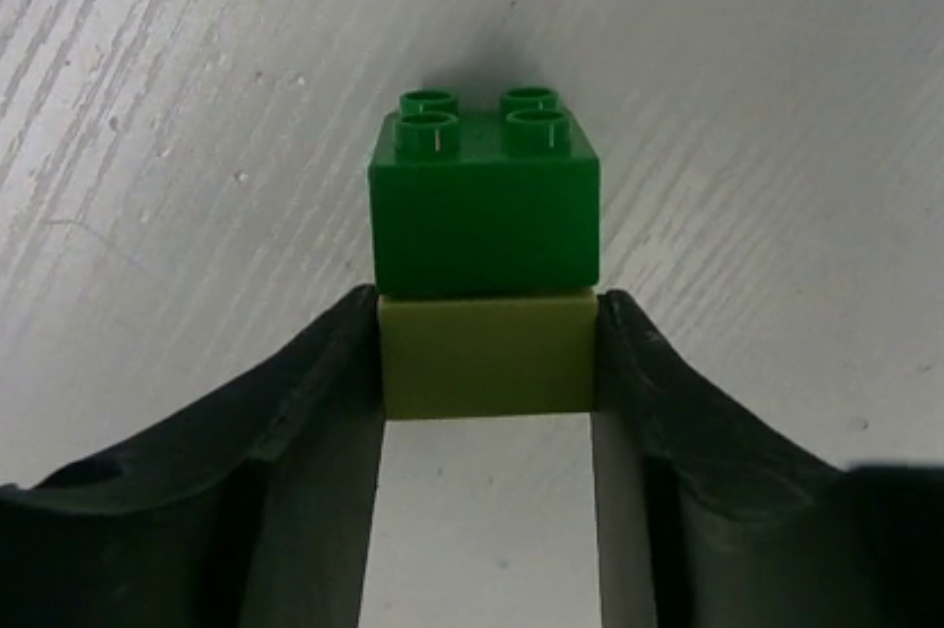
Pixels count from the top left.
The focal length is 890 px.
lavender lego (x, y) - not in frame
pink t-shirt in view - no
green lego (x, y) - (482, 196)
lime lego (x, y) - (486, 354)
